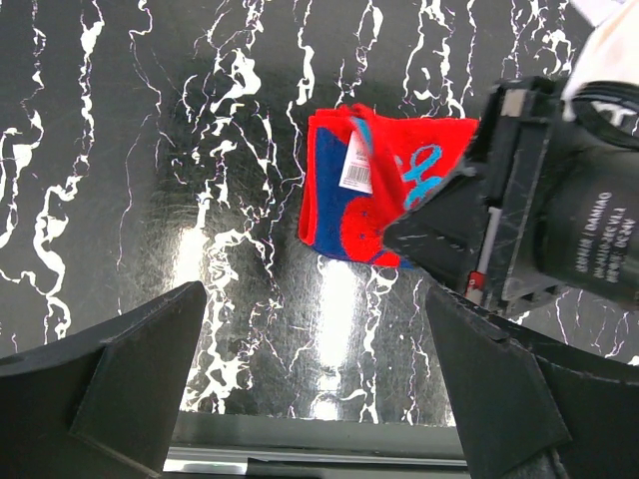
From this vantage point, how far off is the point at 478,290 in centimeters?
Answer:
approx. 16.3 cm
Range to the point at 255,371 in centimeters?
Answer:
approx. 33.8 cm
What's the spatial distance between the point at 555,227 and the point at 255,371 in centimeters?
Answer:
approx. 27.0 cm
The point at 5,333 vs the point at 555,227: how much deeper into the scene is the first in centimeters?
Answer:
approx. 16.6 cm
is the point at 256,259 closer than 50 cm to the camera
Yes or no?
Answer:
yes
